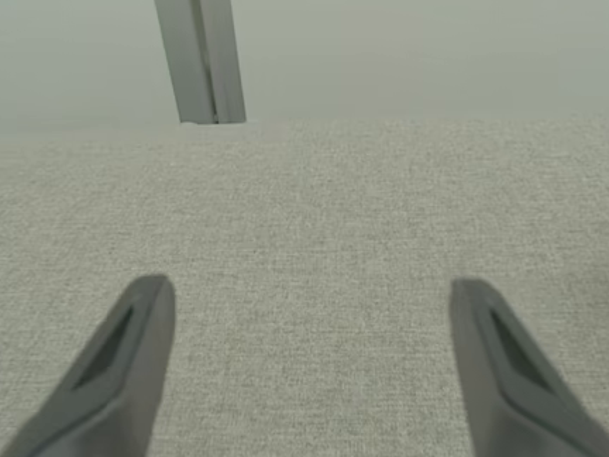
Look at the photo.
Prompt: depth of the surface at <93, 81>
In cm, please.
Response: The camera is 75.3 cm from the surface at <93, 81>.

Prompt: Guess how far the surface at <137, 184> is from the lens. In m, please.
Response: That's 0.382 m.

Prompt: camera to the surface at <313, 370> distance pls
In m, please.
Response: The depth is 0.249 m.

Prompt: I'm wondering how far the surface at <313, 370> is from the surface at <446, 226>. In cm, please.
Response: About 10.8 cm apart.

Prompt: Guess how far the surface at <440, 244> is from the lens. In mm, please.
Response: I'd estimate 307 mm.

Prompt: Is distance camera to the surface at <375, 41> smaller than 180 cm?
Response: yes

